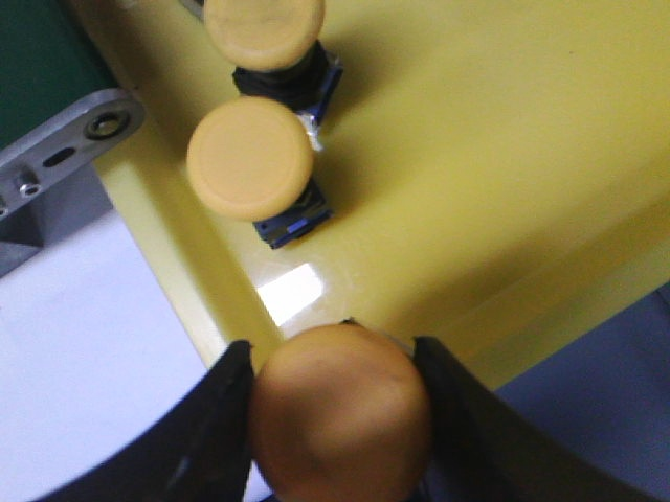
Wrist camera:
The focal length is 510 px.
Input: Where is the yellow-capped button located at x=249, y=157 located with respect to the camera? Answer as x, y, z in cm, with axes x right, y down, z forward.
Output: [-2.5, -2.5, 15.7]
